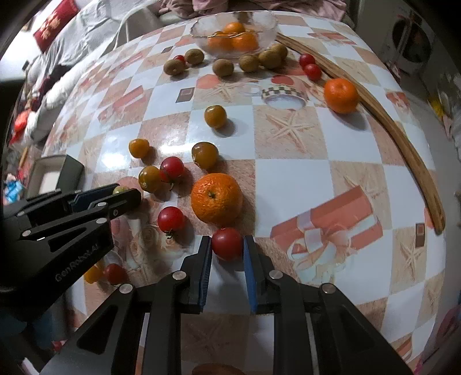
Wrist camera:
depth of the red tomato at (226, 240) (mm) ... 112
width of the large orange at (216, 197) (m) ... 0.04
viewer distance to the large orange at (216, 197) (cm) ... 11
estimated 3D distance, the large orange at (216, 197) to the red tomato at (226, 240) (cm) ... 3
